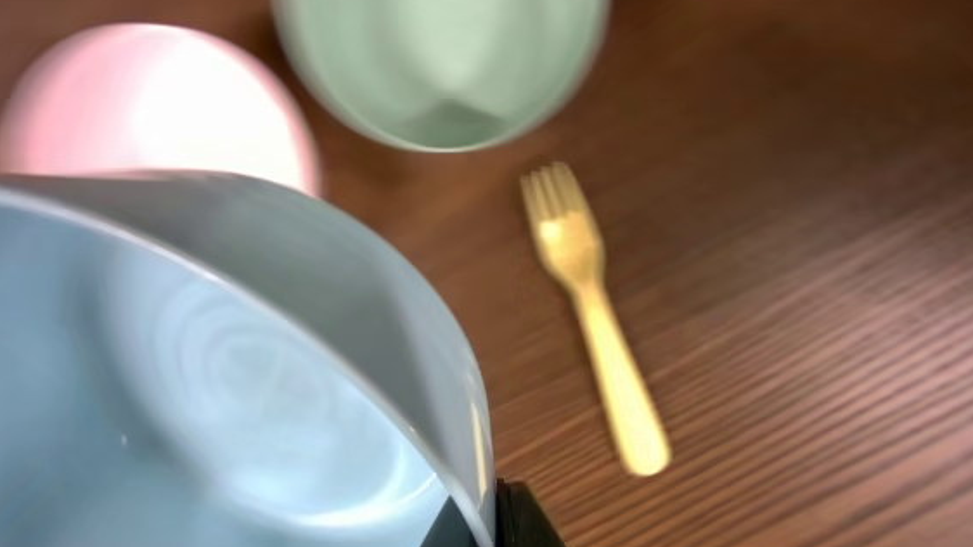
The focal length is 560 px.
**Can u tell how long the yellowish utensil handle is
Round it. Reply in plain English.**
In the real world, the longest dimension of the yellowish utensil handle is about 10 cm.

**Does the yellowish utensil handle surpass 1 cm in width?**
Yep.

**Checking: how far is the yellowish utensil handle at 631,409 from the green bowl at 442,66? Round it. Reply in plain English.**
The estimated distance from the green bowl at 442,66 to the yellowish utensil handle at 631,409 is 19 cm.

